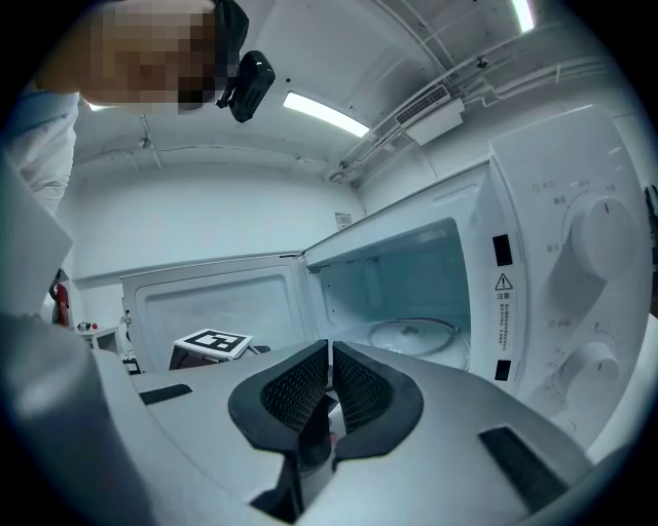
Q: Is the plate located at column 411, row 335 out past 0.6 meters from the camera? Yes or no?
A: no
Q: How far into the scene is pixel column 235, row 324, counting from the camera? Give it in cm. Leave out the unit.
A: 24.9
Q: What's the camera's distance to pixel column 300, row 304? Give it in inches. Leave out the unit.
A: 12.6
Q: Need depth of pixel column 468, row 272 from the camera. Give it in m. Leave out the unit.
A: 0.100
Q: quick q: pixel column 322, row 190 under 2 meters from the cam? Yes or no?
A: no
